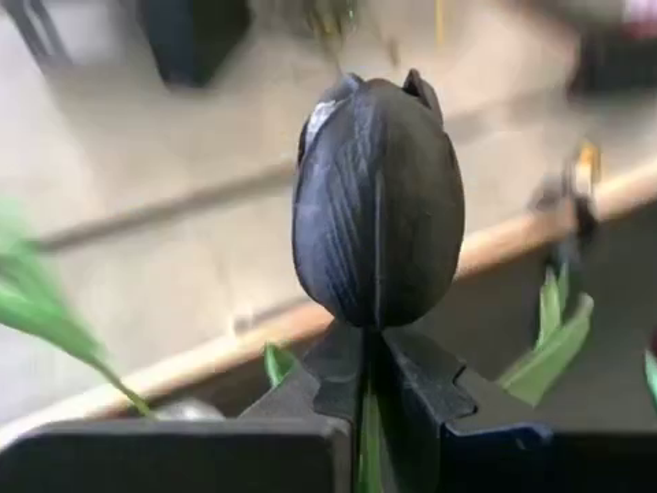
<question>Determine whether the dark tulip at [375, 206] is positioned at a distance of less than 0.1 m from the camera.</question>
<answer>Yep.</answer>
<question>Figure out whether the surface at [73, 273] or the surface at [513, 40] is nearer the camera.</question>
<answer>The surface at [73, 273].</answer>
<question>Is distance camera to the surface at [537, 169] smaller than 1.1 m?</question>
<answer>Nope.</answer>
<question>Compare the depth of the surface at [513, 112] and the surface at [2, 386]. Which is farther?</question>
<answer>The surface at [513, 112].</answer>
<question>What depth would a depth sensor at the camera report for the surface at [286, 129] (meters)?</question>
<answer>1.99 m.</answer>
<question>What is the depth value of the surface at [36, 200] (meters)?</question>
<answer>1.69 m.</answer>
